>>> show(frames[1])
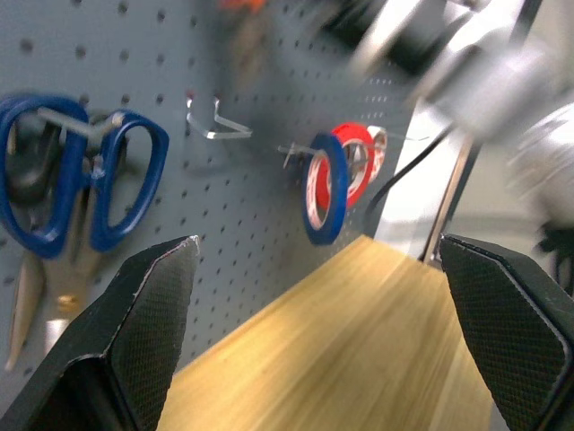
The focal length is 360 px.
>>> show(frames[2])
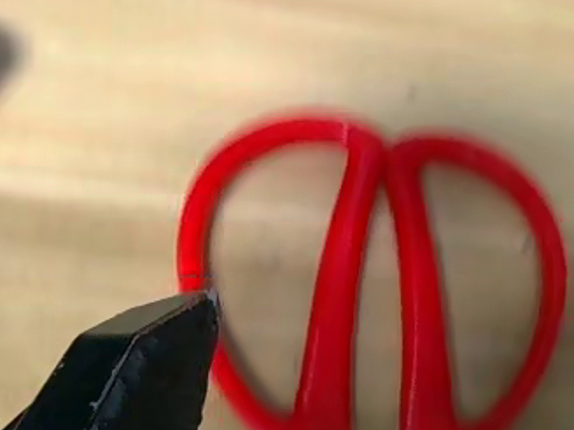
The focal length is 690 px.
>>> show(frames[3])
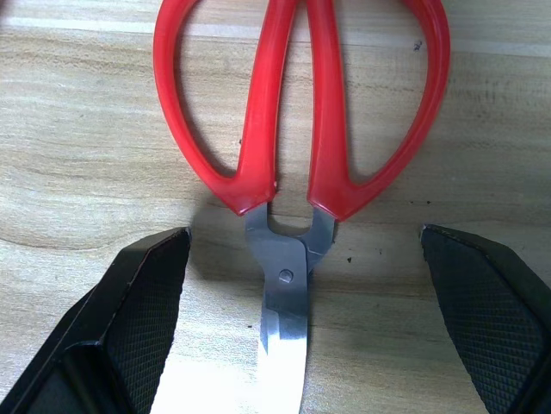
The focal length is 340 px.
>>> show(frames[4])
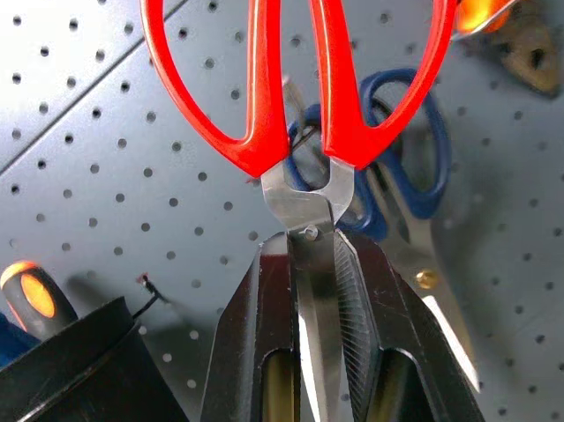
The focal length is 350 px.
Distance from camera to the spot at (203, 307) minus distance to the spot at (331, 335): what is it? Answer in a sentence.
It's 5.9 in farther away.
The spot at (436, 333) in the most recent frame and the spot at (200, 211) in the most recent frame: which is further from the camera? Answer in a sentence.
That would be the spot at (200, 211) in the most recent frame.
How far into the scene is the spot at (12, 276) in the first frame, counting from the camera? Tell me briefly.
Approximately 7.5 in.
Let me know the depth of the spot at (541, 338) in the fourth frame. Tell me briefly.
Estimated at 9.6 in.
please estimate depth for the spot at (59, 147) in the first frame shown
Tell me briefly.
Somewhere near 6.4 in.
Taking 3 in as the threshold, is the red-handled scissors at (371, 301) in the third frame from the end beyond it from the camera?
yes
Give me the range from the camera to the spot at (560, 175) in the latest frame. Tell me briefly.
Roughly 9.0 in.
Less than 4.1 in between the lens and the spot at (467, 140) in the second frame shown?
no
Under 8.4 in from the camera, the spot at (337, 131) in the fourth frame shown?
yes
